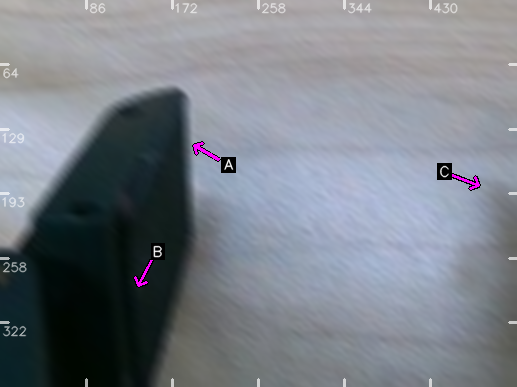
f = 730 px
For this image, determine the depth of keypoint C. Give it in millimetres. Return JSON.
{"answer_mm": 111}
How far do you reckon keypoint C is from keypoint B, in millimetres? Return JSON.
{"answer_mm": 61}
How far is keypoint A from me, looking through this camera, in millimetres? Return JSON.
{"answer_mm": 116}
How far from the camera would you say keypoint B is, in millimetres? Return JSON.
{"answer_mm": 72}
